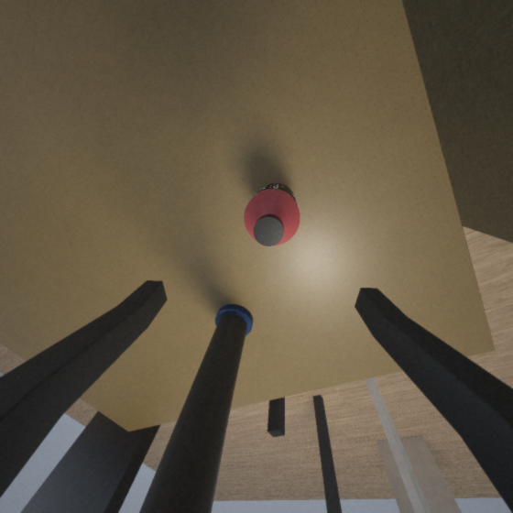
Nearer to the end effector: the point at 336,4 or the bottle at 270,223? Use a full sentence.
From the fingertips, the nearer of the bottle at 270,223 and the point at 336,4 is the bottle at 270,223.

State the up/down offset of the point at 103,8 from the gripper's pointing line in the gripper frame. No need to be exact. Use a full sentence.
The end-effector-frame vertical offset from the gripper line to the point at 103,8 comes out to 24 cm up.

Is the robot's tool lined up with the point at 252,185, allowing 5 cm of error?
yes

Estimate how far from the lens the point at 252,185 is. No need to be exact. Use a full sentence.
The camera sees the point at 252,185 at a depth of 32 cm.

